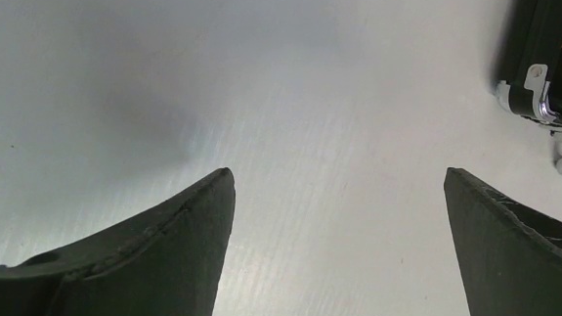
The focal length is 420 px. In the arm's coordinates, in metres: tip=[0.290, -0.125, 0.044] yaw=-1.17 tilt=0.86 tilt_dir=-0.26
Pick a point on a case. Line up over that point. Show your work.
Case: at (523, 77)
Going straight down, the gripper lands at: (289, 152)
Gap right in the picture: about 0.129 m
Gap up in the picture: about 0.025 m
Picture right, in the arm's axes = (cos(yaw), sin(yaw)) = (cos(-1.17), sin(-1.17)) = (0.390, -0.921)
Picture up, in the arm's axes = (-sin(yaw), cos(yaw)) = (0.921, 0.390)
Move = gap right * picture right + gap up * picture up = 0.129 * (0.390, -0.921) + 0.025 * (0.921, 0.390) = (0.073, -0.109) m
Target = tip + move = (0.290, -0.125) + (0.073, -0.109) = (0.363, -0.234) m
Length of the move = sqrt(0.073^2 + (-0.109)^2) = 0.131 m
Lined up already (within 0.02 m)? 0.131 >= 0.02, so no
